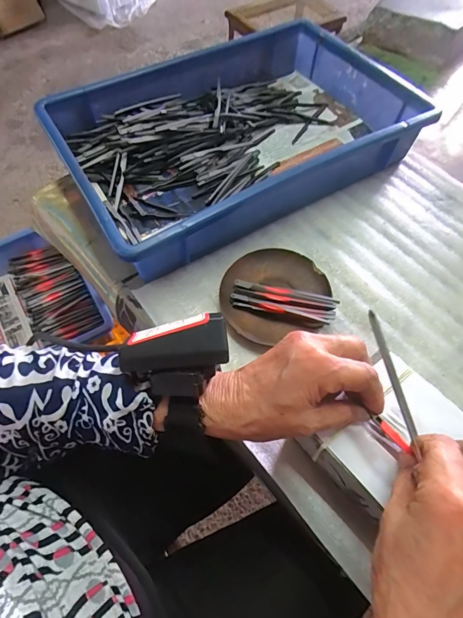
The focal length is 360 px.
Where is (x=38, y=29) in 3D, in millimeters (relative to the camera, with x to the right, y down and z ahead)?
(-932, -1346, 1718)

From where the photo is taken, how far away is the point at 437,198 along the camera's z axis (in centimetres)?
46.5

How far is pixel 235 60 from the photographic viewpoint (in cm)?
51.7

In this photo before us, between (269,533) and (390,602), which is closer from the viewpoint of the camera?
(390,602)

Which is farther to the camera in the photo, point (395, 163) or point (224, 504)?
point (395, 163)

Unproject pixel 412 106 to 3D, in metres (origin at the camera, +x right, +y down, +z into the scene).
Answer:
(0.235, -0.262, 0.462)

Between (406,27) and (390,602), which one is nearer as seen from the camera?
(390,602)

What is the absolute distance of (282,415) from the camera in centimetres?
22.9

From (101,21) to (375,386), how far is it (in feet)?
7.225

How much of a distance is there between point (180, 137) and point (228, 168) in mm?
74

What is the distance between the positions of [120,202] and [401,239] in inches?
13.77

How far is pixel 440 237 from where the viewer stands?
43.3cm

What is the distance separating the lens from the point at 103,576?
0.809 feet

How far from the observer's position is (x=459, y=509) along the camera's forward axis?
0.559ft

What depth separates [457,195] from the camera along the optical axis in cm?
46.6

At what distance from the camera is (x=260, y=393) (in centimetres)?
23.1

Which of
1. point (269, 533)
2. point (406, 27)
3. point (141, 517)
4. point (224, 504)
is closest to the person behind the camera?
point (269, 533)

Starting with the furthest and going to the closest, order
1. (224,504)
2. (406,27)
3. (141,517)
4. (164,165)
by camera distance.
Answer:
(406,27)
(164,165)
(224,504)
(141,517)

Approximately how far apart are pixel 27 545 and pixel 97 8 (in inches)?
86.93

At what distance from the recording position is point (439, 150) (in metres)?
0.512

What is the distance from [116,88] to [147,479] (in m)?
0.478

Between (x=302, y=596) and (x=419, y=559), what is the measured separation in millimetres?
172

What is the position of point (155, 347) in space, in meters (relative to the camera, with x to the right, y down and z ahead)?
(-0.047, 0.024, 0.223)
